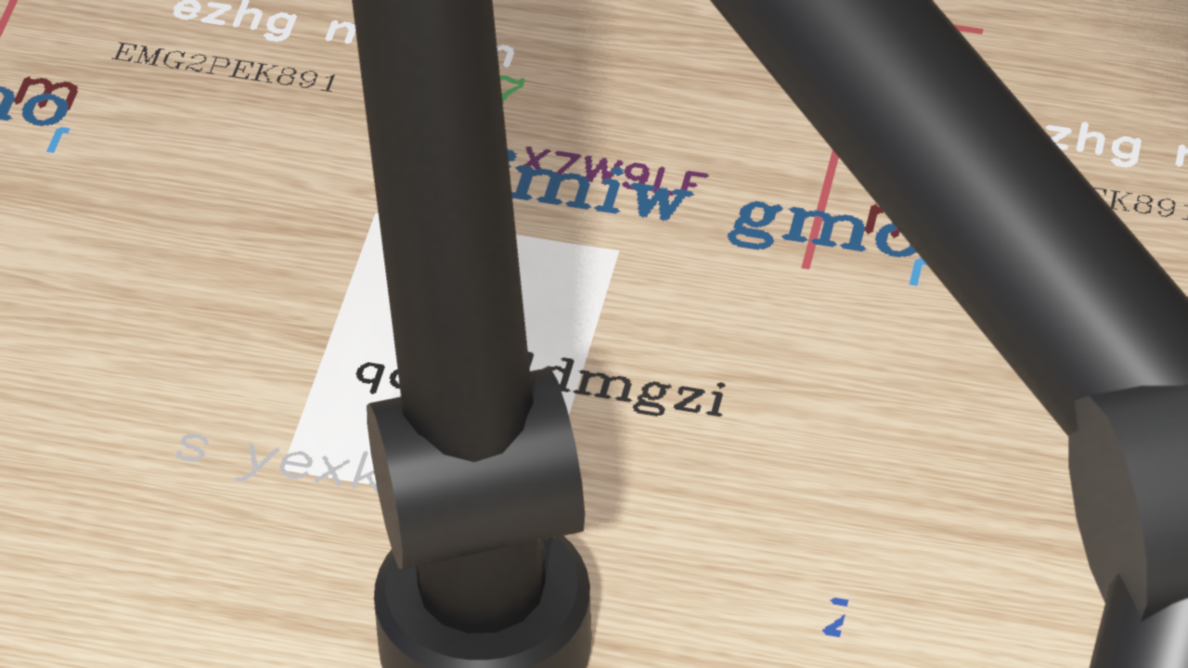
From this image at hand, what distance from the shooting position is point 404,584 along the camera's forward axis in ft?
4.347

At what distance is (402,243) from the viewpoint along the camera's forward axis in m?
1.215

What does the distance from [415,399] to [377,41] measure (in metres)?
0.128

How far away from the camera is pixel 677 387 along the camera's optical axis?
1.428 m

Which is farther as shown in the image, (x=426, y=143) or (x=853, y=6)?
(x=426, y=143)

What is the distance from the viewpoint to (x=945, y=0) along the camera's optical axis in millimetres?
1558

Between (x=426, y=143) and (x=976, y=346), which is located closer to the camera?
(x=426, y=143)

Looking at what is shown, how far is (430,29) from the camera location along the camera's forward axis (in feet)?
3.832

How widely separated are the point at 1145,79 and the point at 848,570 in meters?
0.265

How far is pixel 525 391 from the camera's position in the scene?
4.121ft

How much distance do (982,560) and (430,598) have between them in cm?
19.5

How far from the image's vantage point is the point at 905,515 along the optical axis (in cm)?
138.7

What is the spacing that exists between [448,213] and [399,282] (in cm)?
3.3

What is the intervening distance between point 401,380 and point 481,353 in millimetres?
32

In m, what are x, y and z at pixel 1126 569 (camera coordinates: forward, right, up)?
(0.904, 0.119, -0.052)

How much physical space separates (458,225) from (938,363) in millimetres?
282

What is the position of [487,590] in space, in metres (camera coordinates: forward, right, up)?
(1.295, -0.034, -0.082)

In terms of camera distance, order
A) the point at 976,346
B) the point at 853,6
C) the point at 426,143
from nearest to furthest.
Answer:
the point at 853,6
the point at 426,143
the point at 976,346

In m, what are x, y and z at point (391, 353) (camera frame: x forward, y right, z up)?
(1.440, -0.072, -0.007)

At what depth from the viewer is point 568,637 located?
1.314 metres

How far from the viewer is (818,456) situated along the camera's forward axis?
1405 millimetres

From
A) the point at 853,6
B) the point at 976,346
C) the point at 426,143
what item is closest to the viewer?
the point at 853,6

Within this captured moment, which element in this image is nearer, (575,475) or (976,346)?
(575,475)
